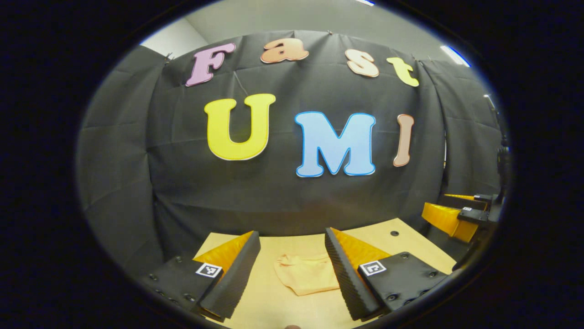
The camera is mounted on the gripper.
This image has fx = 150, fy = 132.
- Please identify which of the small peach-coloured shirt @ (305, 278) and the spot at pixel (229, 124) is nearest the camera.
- The small peach-coloured shirt @ (305, 278)
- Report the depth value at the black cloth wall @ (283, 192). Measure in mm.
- 393 millimeters
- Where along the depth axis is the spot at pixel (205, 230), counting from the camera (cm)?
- 38.3 centimeters
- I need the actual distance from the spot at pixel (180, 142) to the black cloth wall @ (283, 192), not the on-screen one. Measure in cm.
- 33.6 centimeters
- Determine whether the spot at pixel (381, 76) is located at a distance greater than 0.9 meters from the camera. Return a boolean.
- False
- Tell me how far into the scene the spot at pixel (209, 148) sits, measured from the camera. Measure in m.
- 0.343 meters
